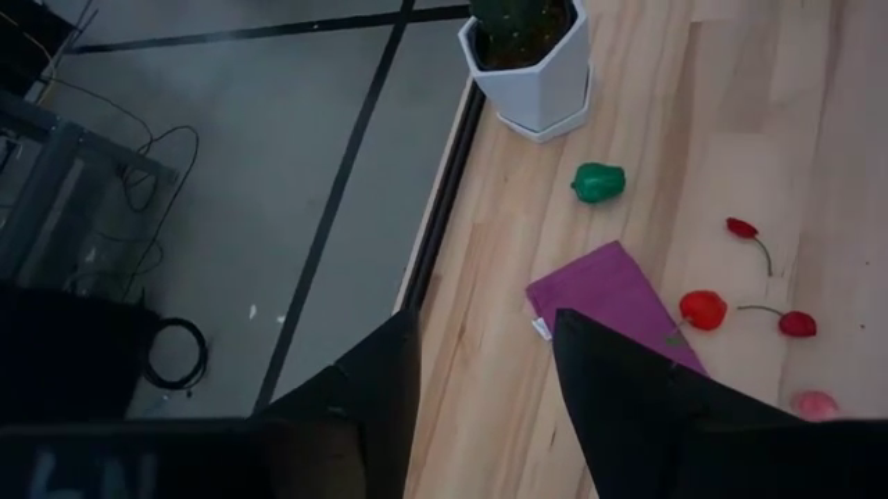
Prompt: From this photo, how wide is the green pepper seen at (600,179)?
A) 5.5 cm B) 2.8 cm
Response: A

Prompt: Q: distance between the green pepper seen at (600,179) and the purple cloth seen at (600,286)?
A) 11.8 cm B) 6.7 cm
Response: A

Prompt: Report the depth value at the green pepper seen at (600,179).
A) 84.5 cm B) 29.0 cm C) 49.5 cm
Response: C

